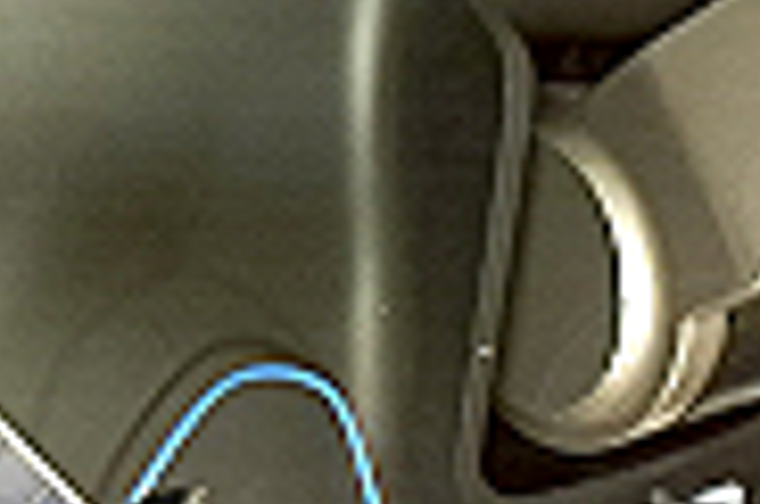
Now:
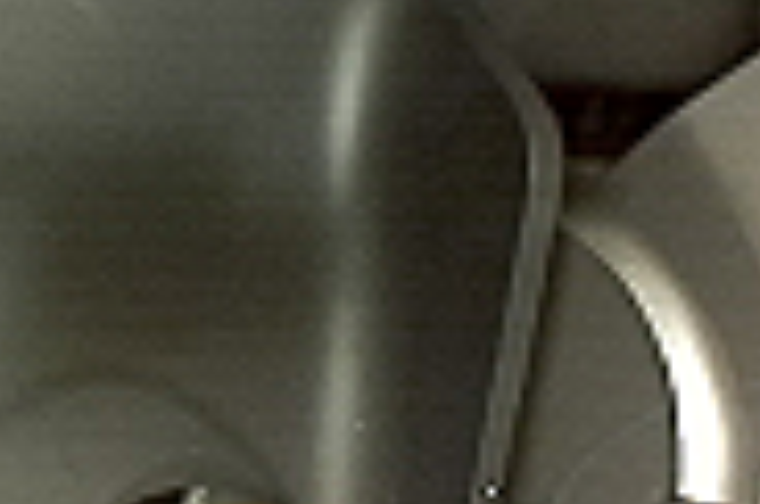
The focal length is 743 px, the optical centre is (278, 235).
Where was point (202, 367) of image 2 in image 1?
[256, 258]
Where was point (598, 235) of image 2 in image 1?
[572, 143]
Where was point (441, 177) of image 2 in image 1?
[440, 103]
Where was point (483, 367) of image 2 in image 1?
[475, 251]
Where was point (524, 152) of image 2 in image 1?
[500, 75]
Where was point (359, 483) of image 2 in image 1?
[381, 355]
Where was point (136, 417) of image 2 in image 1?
[207, 295]
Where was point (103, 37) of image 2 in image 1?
out of view
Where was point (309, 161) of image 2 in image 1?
[336, 94]
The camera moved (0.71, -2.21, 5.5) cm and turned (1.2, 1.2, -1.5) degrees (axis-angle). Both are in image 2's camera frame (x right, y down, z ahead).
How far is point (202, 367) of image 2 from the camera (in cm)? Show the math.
Match in image 1: (256, 258)
Lens distortion: small
Without the rotation = (256, 258) rotated by (-1.2, -1.2, 1.5) degrees = (240, 273)
Parallax in y = 273 - 367 = -94 px
Pixels from centre = 273 - 235 = 38 px
Depth = (focal length * move down - pixels from centre * move ahead) / parallax = (743 * (-2.21) - 38 * 5.5) / (-94) = (-1642.03 - 209) / (-94) = -1851.03 / (-94) = 19.7 cm
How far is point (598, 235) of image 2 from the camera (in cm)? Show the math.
Match in image 1: (572, 143)
Lens distortion: small
Without the rotation = (572, 143) rotated by (-1.2, -1.2, 1.5) degrees = (556, 167)
Parallax in y = 167 - 235 = -68 px
Pixels from centre = 167 - 235 = -68 px
Depth = (focal length * move down - pixels from centre * move ahead) / parallax = (743 * (-2.21) - (-68) * 5.5) / (-68) = (-1642.03 - (-374)) / (-68) = -1268.03 / (-68) = 18.6 cm
